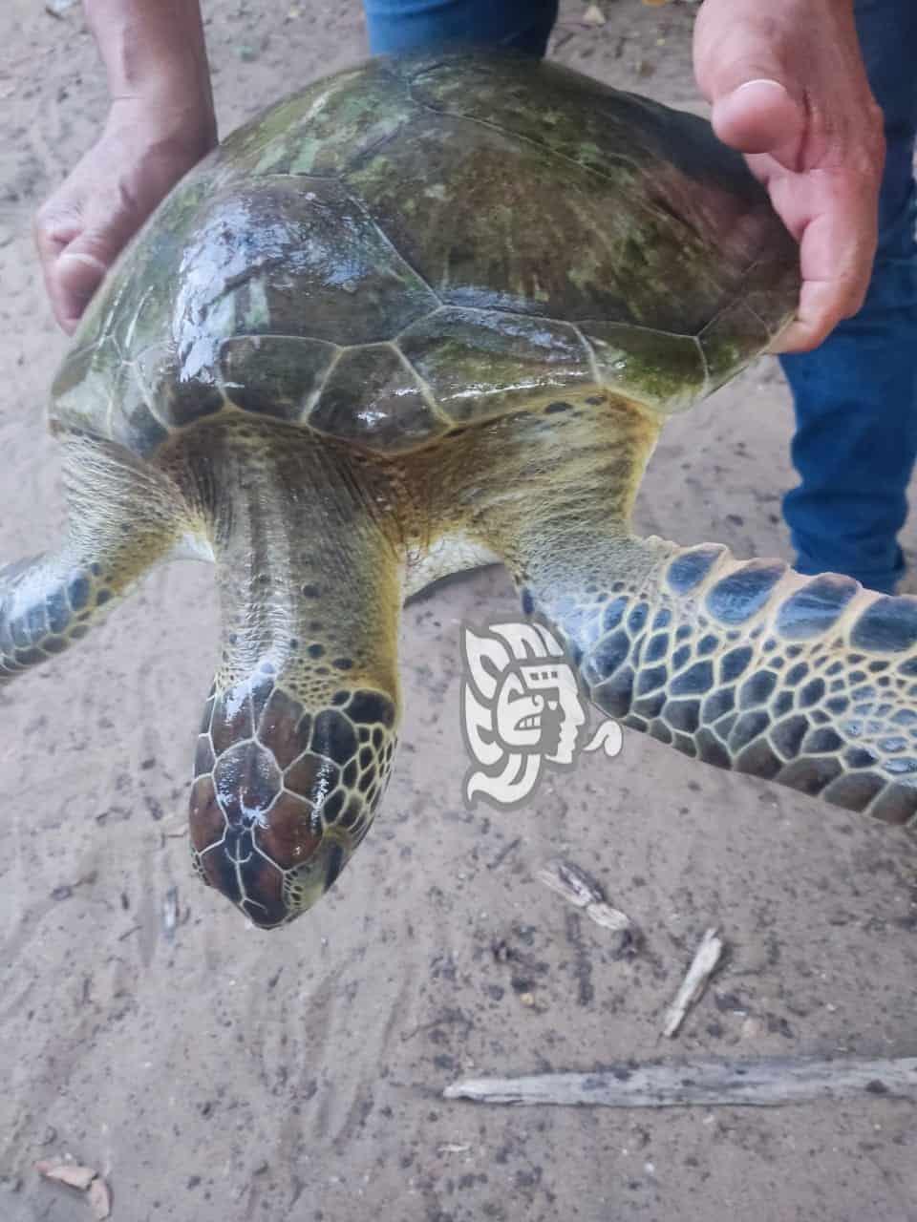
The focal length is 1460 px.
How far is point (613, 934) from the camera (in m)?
1.05
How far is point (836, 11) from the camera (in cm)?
83.3
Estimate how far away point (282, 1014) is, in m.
1.06
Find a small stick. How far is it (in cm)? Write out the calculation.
Position in the image: (694, 980)
Opposite edges: (667, 1034), (716, 932)
Size in pixels = sqrt((716 - 667)**2 + (1034 - 932)**2) = 113 px
True size ~ 8.0 cm
Depth = focal length * true size / size in pixels = 1460 * 8.0 / 113 = 103.4 cm
